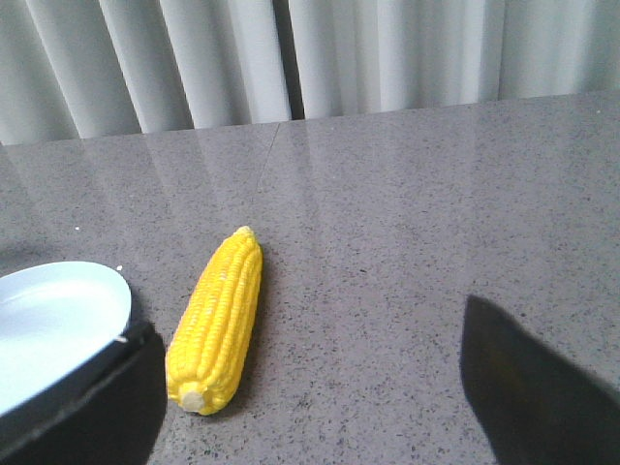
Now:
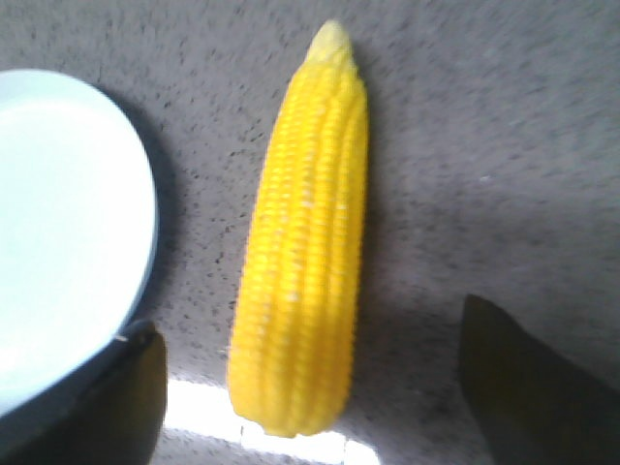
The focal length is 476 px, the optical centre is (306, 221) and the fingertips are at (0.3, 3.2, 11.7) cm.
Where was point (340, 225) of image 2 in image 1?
[240, 290]
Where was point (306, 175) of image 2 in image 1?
[223, 268]
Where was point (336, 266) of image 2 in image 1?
[235, 306]
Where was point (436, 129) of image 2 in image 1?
[302, 274]
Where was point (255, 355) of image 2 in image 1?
[184, 338]
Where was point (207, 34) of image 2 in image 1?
[176, 248]
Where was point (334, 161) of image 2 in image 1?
[240, 265]
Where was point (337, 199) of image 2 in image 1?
[239, 280]
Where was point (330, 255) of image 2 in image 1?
[233, 300]
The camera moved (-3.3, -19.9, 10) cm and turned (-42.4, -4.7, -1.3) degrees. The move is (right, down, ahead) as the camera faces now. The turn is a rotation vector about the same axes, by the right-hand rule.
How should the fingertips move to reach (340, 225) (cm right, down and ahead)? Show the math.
Same point in image 1: (240, 290)
Lens distortion: small
Without the rotation = (240, 290) rotated by (42.4, 4.7, 1.3) degrees = (275, -102)
Parallax in y = -102 − 225 = -327 px
Pixels from centre = -102 − 221 = -323 px
Depth = (focal length × move down − pixels from centre × move ahead) ÷ parallax = (476 × (-19.9) − (-323) × 10) ÷ (-327) = (-9472.4 − (-3230)) ÷ (-327) = -6242.4 ÷ (-327) = 19.1 cm
Right of the camera = (x − centre x) × depth ÷ focal length = (340 − 306) × 19.1 ÷ 476 = 1.4 cm
Down from the camera = (y − centre y) × depth ÷ focal length = (225 − 221) × 19.1 ÷ 476 = 0.2 cm
From the fingertips = (right, down, depth) − fingertips = (1.4, 0.2, 19.1) − (0.3, 3.2, 11.7) = (1.1, -3.0, 7.4) cm
Would closing now pinch that exact spot? no
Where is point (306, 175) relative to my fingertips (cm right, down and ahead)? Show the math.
Same point in image 1: (223, 268)
Lens distortion: small
Without the rotation = (223, 268) rotated by (42.4, 4.7, 1.3) degrees = (253, -135)
Parallax in y = -135 − 175 = -310 px
Pixels from centre = -135 − 221 = -356 px
Depth = (focal length × move down − pixels from centre × move ahead) ÷ parallax = (476 × (-19.9) − (-356) × 10) ÷ (-310) = (-9472.4 − (-3560)) ÷ (-310) = -5912.4 ÷ (-310) = 19.1 cm
Right of the camera = (x − centre x) × depth ÷ focal length = (306 − 306) × 19.1 ÷ 476 = 0.0 cm
Down from the camera = (y − centre y) × depth ÷ focal length = (175 − 221) × 19.1 ÷ 476 = -1.8 cm
From the fingertips = (right, down, depth) − fingertips = (0.0, -1.8, 19.1) − (0.3, 3.2, 11.7) = (-0.3, -5.0, 7.4) cm
Would closing now pinch that exact spot? no
